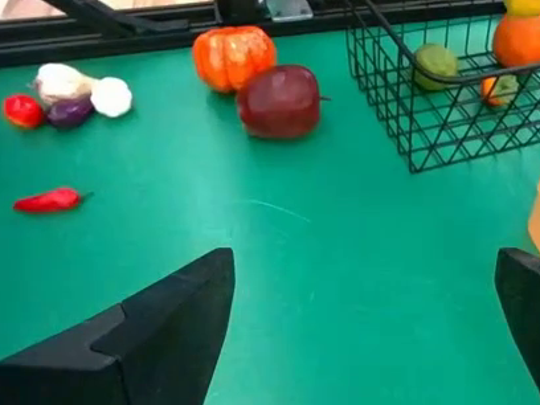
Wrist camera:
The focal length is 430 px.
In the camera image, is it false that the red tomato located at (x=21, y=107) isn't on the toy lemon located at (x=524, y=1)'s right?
No
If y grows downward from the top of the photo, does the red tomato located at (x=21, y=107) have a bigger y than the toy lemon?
Yes
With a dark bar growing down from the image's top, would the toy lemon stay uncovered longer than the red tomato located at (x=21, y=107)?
No
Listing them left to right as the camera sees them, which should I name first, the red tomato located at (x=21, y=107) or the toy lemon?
The red tomato
